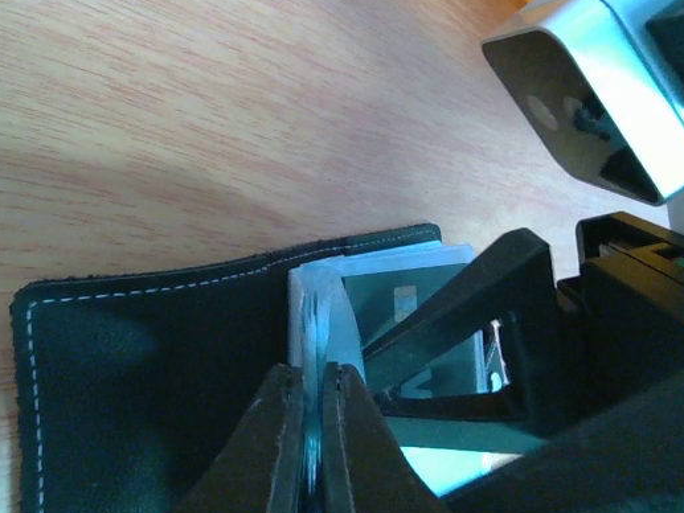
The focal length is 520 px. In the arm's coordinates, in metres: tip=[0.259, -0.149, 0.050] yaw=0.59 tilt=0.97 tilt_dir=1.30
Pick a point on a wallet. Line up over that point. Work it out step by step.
Wallet: at (140, 388)
Going straight down, the gripper lands at: (185, 365)
Error right in the image ≈ -0.011 m
Error up in the image ≈ -0.004 m
Image right, in the arm's axes = (cos(yaw), sin(yaw)) = (cos(0.59), sin(0.59)) = (0.831, 0.556)
Image up, in the arm's axes = (-sin(yaw), cos(yaw)) = (-0.556, 0.831)
Move = error right · image right + error up · image up = -0.011 · (0.831, 0.556) + (-0.004) · (-0.556, 0.831) = (-0.007, -0.009) m
Target = tip + move = (0.259, -0.149) + (-0.007, -0.009) = (0.252, -0.158) m
Distance to move = √((-0.007)² + (-0.009)²) = 0.011 m
Lined up already (within 0.02 m)? 0.011 < 0.02, so yes
